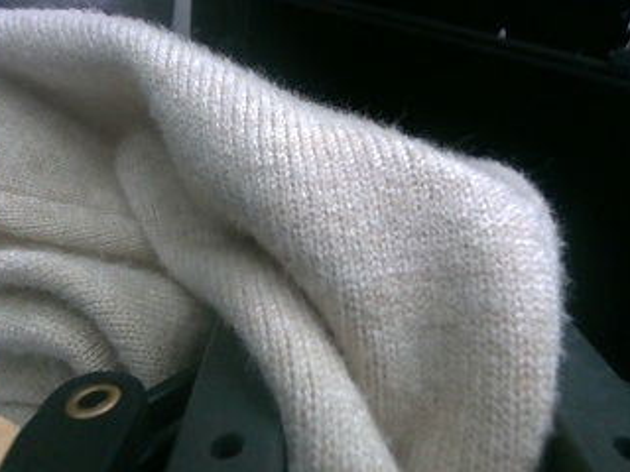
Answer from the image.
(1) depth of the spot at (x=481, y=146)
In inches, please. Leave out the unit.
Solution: 39.0
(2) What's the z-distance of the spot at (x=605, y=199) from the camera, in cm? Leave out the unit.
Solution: 89.2
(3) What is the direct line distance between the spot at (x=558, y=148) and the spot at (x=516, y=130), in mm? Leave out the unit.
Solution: 95
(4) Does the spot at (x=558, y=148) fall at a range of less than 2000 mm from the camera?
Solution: yes
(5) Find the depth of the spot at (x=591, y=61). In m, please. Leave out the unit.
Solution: 0.845
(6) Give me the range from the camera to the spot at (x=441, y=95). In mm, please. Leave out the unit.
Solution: 995
